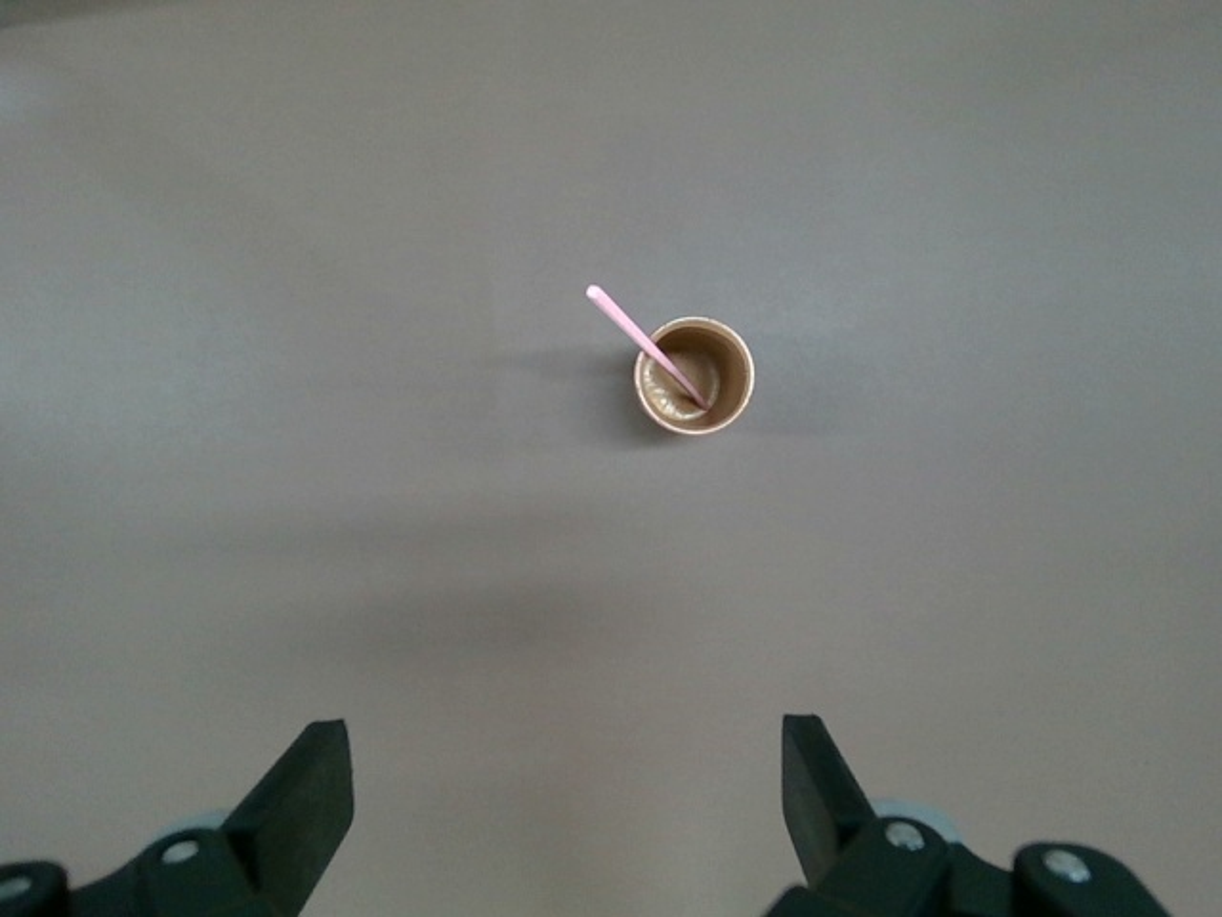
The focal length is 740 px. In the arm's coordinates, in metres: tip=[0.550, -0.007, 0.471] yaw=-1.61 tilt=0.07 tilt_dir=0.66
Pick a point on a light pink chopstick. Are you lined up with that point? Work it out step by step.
Light pink chopstick: pixel (638, 335)
Spot straight below the gripper: (622, 495)
Gap right in the image ≈ 0.016 m
Gap up in the image ≈ 0.121 m
Image right, in the arm's axes = (cos(yaw), sin(yaw)) = (cos(-1.61), sin(-1.61)) = (-0.039, -0.999)
Image up, in the arm's axes = (-sin(yaw), cos(yaw)) = (0.999, -0.039)
Move = gap right × image right + gap up × image up = 0.016 × (-0.039, -0.999) + 0.121 × (0.999, -0.039) = (0.120, -0.021) m
Goal = tip + move = (0.550, -0.007) + (0.120, -0.021) = (0.670, -0.028) m
Length of the move = √(0.120² + (-0.021)²) = 0.122 m
Lined up (within 0.02 m)? 0.122 ≥ 0.02, so no
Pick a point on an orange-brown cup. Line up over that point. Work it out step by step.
Orange-brown cup: pixel (711, 354)
Spot straight below the gripper: (622, 495)
Gap right in the image ≈ 0.072 m
Gap up in the image ≈ 0.115 m
Image right, in the arm's axes = (cos(yaw), sin(yaw)) = (cos(-1.61), sin(-1.61)) = (-0.039, -0.999)
Image up, in the arm's axes = (-sin(yaw), cos(yaw)) = (0.999, -0.039)
Move = gap right × image right + gap up × image up = 0.072 × (-0.039, -0.999) + 0.115 × (0.999, -0.039) = (0.112, -0.076) m
Goal = tip + move = (0.550, -0.007) + (0.112, -0.076) = (0.662, -0.083) m
Length of the move = √(0.112² + (-0.076)²) = 0.135 m
Already lined up (within 0.02 m)? 0.135 ≥ 0.02, so no
